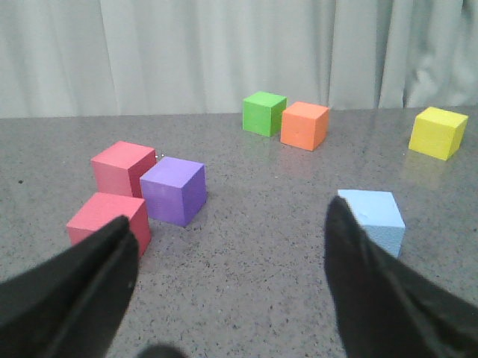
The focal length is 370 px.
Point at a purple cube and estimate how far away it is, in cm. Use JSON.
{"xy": [173, 186], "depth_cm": 43.6}
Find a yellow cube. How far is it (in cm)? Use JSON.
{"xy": [438, 128], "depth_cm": 58.5}
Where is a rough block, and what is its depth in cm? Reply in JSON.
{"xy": [263, 107], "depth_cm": 66.0}
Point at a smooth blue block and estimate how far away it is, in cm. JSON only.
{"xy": [376, 210], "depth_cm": 39.3}
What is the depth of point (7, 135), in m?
0.703
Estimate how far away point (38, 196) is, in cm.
52.8
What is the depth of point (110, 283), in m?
0.092
